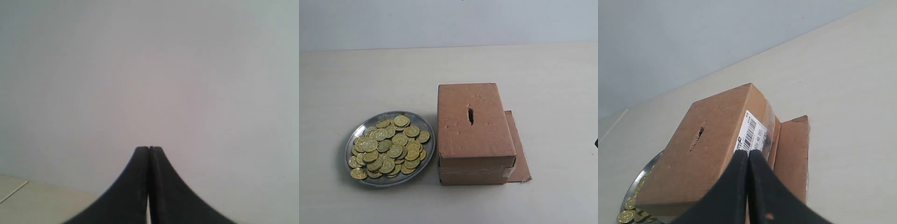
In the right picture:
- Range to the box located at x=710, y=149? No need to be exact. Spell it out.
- two hundred eighty-five millimetres
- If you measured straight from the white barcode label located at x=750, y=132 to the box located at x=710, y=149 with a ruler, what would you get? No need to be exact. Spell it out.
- fifty-nine millimetres
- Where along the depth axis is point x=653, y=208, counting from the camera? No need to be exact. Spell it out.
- two hundred seventy-nine millimetres
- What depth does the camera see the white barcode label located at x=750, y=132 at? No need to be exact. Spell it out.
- three hundred eight millimetres
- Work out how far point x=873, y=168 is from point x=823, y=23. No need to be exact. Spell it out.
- four hundred forty-four millimetres
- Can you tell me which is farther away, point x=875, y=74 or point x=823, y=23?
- point x=823, y=23
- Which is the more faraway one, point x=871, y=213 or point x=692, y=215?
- point x=871, y=213
